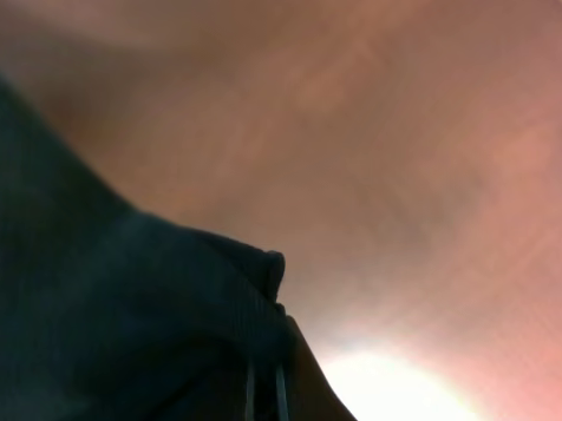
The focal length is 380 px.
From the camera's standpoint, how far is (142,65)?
1.297 feet

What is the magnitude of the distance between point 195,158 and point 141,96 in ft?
0.290

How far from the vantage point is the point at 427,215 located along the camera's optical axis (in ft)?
1.292

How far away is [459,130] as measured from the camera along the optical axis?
396 mm

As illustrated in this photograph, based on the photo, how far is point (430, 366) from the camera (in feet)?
1.277

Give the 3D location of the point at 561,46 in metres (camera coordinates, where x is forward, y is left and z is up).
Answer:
(0.399, -0.284, 0.167)

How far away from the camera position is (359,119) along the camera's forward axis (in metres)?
0.396

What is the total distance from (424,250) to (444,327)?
0.259 feet

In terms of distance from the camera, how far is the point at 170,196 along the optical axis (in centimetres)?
39.2

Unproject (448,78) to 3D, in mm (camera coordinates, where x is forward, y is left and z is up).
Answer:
(398, -170, 135)

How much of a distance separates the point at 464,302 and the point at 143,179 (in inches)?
13.77

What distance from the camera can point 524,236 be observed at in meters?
0.394

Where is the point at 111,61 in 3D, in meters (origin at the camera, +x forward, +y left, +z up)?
(0.395, 0.180, 0.158)

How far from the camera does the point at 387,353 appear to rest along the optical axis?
0.389 meters

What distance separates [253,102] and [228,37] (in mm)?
74

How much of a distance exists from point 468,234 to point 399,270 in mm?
78

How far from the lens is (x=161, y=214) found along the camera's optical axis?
0.391 metres

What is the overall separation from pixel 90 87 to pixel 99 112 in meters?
0.029
